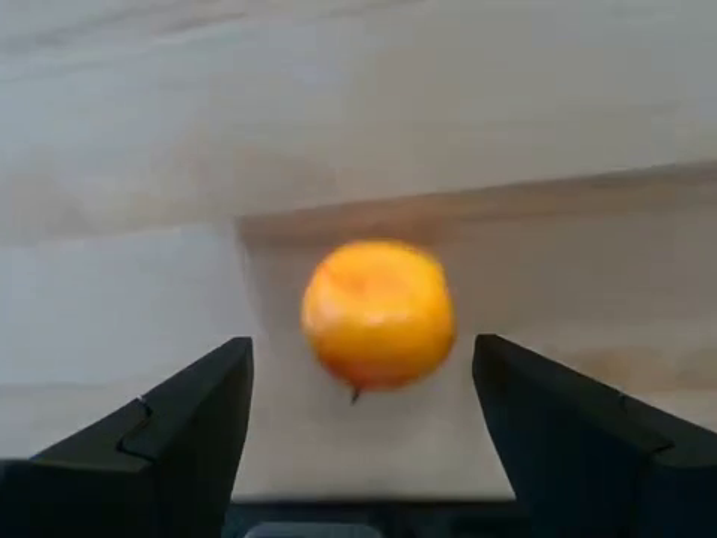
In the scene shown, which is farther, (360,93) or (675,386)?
(675,386)

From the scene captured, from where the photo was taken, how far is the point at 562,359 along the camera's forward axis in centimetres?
11.9

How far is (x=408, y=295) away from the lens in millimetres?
96

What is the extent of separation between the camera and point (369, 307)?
9.5cm

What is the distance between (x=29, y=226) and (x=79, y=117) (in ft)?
0.113

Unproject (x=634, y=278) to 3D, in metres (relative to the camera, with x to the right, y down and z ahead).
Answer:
(0.059, 0.002, 0.109)

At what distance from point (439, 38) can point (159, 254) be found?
0.262 ft

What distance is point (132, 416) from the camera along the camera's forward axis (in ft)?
0.215

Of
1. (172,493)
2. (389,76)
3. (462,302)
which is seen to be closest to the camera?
(172,493)

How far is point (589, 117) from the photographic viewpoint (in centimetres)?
9.5

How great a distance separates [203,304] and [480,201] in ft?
0.234

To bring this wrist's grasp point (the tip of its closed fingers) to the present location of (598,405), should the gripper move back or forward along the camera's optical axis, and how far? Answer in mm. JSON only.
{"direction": "back", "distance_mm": 36}

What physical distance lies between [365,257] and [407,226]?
0.014 m

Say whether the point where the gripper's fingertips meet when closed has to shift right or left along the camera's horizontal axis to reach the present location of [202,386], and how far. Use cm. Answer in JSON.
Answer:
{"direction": "left", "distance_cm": 2.8}

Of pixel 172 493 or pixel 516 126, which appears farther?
pixel 516 126

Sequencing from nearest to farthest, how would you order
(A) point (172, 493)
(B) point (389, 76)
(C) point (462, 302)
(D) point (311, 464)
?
(A) point (172, 493) → (B) point (389, 76) → (C) point (462, 302) → (D) point (311, 464)

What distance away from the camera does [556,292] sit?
0.366ft

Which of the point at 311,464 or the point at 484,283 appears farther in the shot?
the point at 311,464

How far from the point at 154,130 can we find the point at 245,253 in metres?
0.034

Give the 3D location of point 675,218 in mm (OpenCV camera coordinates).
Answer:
(64, -10, 102)

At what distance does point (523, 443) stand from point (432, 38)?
7.5 cm

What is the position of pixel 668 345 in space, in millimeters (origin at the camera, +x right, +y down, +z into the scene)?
(71, 18, 115)

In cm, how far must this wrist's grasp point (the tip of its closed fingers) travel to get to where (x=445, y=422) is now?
3.7

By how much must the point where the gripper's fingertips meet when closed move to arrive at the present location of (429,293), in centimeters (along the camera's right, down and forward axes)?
(1.1, -1.4, -1.2)

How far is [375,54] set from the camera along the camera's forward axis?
0.304 ft

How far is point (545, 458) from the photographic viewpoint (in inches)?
3.16

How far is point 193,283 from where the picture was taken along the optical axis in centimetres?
11.9
